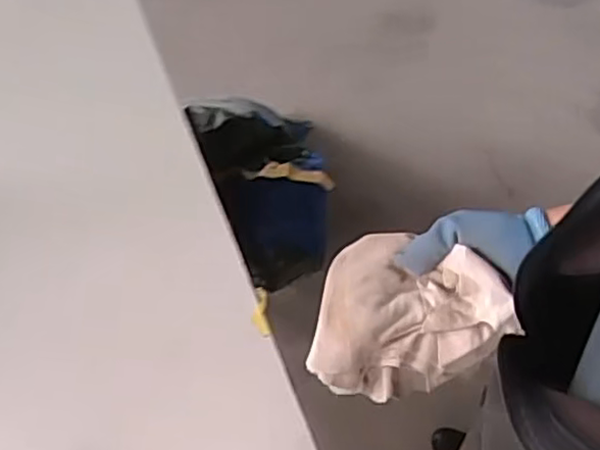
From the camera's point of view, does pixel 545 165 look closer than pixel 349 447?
No

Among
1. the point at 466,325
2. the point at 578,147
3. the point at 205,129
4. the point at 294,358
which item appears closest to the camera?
the point at 466,325

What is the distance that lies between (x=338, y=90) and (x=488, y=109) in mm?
419

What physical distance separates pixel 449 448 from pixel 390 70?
1.054 m

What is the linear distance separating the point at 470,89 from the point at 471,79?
0.109 feet

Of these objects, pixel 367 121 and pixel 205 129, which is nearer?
pixel 205 129

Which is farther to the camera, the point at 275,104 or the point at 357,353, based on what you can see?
the point at 275,104

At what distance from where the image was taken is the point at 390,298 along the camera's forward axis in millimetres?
548

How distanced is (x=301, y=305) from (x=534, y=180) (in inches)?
30.20

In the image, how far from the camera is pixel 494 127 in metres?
1.815

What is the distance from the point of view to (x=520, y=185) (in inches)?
71.24

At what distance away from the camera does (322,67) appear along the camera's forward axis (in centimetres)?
183.2

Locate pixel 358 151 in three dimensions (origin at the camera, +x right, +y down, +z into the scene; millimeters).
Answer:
(162, -202, 1815)

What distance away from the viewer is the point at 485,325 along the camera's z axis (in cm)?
51.6

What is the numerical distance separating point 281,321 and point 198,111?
0.549 m

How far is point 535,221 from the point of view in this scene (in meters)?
0.518

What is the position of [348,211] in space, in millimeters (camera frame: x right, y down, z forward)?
(131, -36, 1778)

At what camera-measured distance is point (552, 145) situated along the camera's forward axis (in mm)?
1795

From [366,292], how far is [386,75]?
142.0 centimetres

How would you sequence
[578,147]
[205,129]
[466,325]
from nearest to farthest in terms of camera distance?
[466,325]
[205,129]
[578,147]

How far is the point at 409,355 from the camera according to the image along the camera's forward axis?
53.9cm

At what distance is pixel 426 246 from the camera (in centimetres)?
53.9

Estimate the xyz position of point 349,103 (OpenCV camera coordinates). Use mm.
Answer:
(138, -337, 1832)
